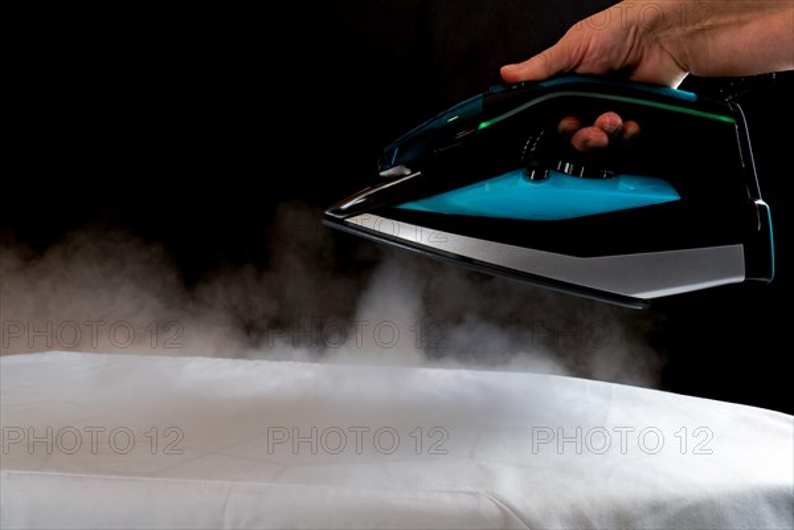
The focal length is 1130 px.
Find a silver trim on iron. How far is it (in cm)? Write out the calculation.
Location: (582, 269)
Opposite edges: (348, 221), (741, 281)
Size in pixels = √((741 - 348)² + (281 - 221)²) = 398 px
Real size ≈ 26.0 cm
Distance = focal length × real size / size in pixels = 1130 × 26.0 / 398 = 73.8 cm
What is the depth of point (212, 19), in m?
0.97
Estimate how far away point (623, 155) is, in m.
0.74
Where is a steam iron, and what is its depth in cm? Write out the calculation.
Location: (573, 195)
Opposite edges: (331, 207), (768, 207)
Size in pixels = 768 - 331 = 437 px
Real size ≈ 28.5 cm
Distance = focal length × real size / size in pixels = 1130 × 28.5 / 437 = 73.7 cm
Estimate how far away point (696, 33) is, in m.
0.78
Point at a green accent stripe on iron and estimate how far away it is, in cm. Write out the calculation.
Location: (608, 97)
Opposite edges: (481, 123), (735, 121)
Size in pixels = √((735 - 481)² + (123 - 121)²) = 254 px
Real size ≈ 16.4 cm
Distance = focal length × real size / size in pixels = 1130 × 16.4 / 254 = 73.0 cm
